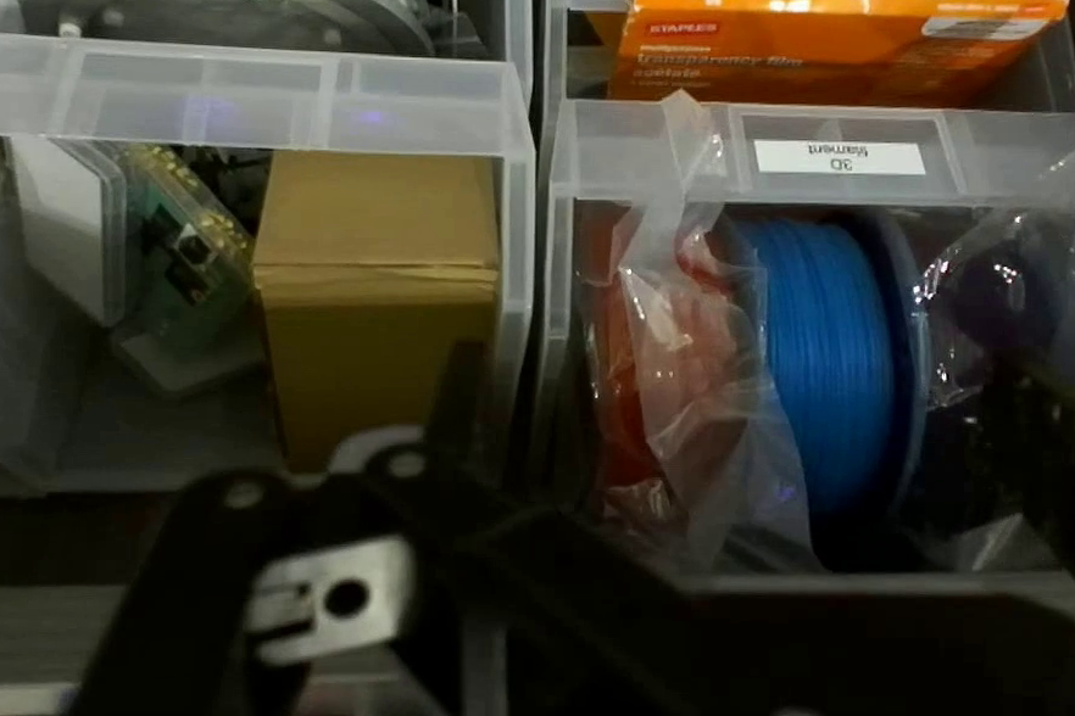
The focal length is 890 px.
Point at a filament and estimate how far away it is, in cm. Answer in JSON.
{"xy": [828, 364], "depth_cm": 42.0}
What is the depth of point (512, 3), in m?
0.429
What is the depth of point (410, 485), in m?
0.109
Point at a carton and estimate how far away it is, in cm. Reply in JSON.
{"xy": [380, 252], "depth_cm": 36.5}
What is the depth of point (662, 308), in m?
0.383
